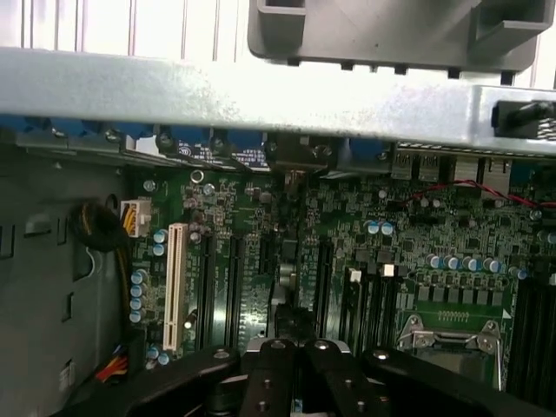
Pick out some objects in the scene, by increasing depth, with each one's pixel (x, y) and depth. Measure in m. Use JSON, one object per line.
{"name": "gray plastic part", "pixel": [56, 328], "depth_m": 0.176}
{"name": "black cable bundle", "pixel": [94, 225], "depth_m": 0.182}
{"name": "red wire", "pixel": [121, 364], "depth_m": 0.219}
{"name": "green computer motherboard", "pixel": [436, 274], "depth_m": 0.240}
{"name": "gray plastic part", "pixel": [462, 35], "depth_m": 0.245}

